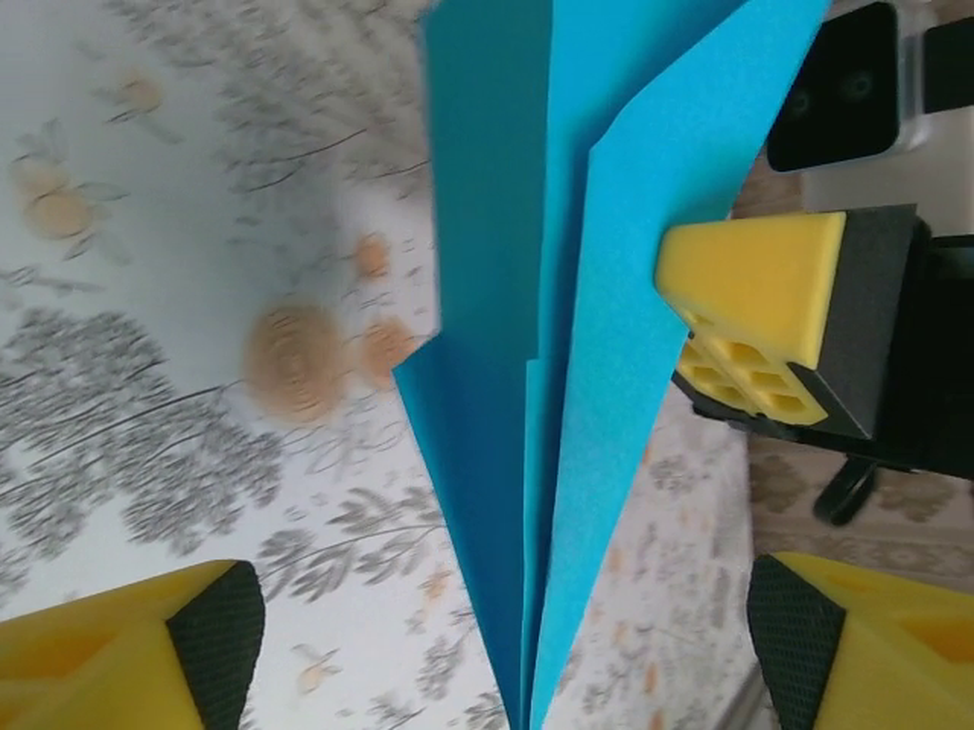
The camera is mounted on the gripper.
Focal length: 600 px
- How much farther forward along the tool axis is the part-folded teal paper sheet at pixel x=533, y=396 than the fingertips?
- 35 millimeters
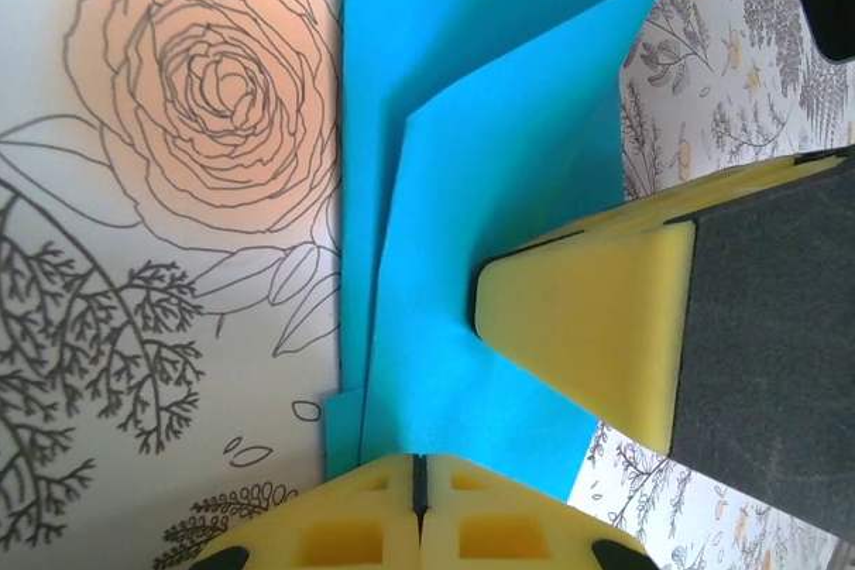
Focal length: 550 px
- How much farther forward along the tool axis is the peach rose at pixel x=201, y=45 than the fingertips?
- 6 millimeters
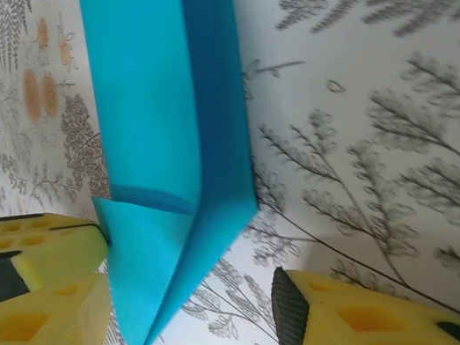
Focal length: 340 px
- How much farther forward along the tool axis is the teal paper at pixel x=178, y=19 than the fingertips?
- 31 millimeters
